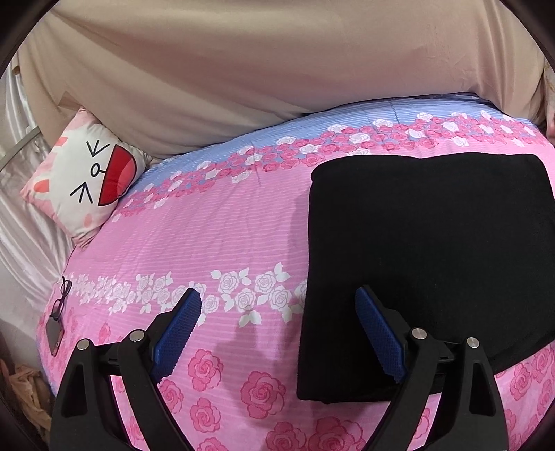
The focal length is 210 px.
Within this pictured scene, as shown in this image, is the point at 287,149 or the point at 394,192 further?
the point at 287,149

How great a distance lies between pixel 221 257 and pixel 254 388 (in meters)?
0.144

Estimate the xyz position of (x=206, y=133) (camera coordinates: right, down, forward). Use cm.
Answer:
(-17.7, -24.7, 47.0)

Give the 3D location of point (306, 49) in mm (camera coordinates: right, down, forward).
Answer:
(46, -302, 254)

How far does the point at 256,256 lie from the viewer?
21.7cm

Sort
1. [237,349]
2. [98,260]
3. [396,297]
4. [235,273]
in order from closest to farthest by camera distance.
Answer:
[396,297]
[237,349]
[235,273]
[98,260]

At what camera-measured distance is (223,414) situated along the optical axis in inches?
4.54

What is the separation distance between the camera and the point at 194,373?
14.5 centimetres

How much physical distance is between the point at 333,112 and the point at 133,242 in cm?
47.6

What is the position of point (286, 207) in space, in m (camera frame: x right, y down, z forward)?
(0.010, -0.031, 0.256)

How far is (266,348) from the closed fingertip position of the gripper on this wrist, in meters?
0.057

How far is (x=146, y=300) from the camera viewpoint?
0.222 metres

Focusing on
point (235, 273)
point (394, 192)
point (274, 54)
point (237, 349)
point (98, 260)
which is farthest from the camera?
point (98, 260)

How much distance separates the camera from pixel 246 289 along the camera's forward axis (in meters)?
0.193

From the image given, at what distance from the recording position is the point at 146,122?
0.426 meters

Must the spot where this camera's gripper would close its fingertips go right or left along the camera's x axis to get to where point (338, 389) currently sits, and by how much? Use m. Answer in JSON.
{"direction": "right", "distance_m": 0.035}

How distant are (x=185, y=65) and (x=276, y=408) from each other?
50.9 cm

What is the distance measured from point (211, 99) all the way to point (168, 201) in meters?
0.238

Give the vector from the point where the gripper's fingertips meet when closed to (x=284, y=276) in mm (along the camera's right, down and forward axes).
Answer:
(6, 4, 59)

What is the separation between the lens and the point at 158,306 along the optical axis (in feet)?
0.691

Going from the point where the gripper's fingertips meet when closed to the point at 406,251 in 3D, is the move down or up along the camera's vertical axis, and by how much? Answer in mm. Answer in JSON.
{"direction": "up", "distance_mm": 21}

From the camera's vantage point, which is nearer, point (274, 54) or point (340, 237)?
point (340, 237)

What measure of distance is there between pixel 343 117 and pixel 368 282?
0.367 metres

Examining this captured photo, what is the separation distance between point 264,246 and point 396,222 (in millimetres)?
132

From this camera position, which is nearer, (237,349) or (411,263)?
(411,263)

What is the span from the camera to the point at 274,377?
0.130 m

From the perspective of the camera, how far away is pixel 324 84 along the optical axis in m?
0.326
